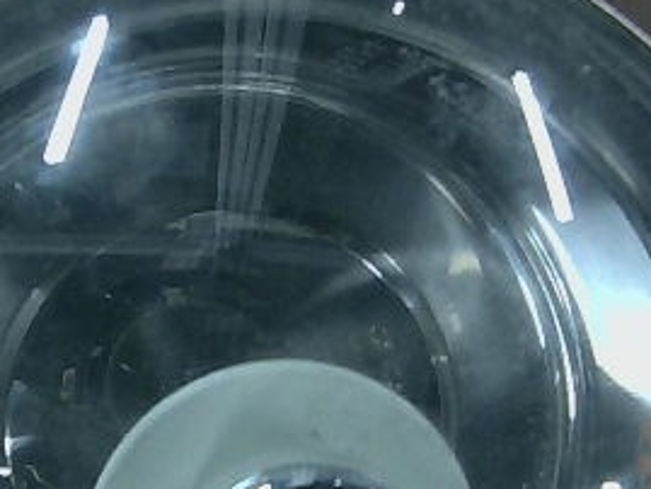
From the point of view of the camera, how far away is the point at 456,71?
0.799ft

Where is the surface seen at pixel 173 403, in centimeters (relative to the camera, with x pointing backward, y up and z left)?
(-18.9, -2.7, 2.6)

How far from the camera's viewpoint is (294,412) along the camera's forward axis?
0.611 feet

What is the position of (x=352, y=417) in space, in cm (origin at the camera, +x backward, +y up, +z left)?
(-19.0, -2.9, -0.4)

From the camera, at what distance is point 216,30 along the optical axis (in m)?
0.236

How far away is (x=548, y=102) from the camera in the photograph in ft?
0.793

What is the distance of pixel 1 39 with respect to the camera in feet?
0.725

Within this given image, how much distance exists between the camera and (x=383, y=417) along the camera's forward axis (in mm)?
193

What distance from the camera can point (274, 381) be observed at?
0.619ft

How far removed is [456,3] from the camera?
234 millimetres

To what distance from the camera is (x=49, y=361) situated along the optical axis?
0.873 ft
